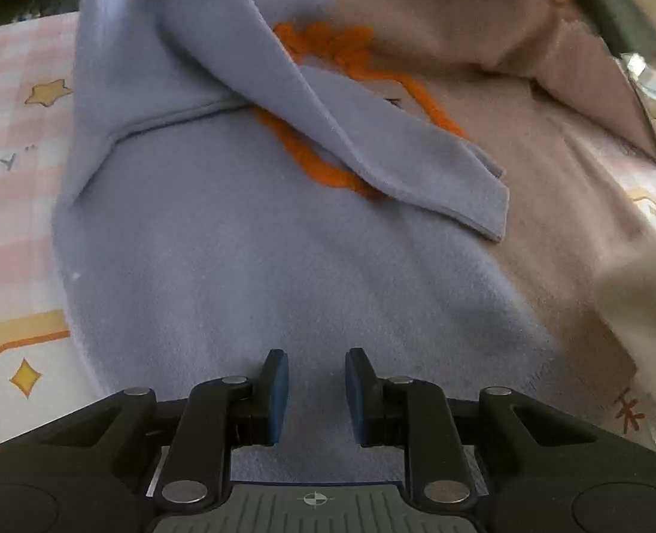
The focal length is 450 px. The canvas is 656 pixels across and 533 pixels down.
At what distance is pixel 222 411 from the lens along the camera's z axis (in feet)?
0.283

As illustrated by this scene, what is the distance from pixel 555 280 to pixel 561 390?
0.221ft

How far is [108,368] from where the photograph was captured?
0.151 meters

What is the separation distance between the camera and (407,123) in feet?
0.822

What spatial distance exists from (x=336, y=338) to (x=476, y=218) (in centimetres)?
10.1

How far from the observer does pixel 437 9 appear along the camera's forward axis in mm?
293

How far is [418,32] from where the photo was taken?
0.301 m

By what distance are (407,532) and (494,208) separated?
205mm

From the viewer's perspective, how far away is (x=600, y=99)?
36.1 cm

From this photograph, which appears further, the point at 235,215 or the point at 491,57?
the point at 491,57

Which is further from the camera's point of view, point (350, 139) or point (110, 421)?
point (350, 139)

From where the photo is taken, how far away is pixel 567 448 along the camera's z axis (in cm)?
6.7

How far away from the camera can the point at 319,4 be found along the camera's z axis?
27.5cm

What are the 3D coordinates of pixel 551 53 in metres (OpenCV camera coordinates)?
(0.204, -0.191, 0.334)

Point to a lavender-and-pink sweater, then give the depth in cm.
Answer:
(257, 259), 18.7 cm

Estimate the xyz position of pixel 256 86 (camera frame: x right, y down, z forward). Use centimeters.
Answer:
(-3.9, -9.9, 23.1)

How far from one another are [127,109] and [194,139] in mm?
44

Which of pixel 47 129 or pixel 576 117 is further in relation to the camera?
pixel 576 117
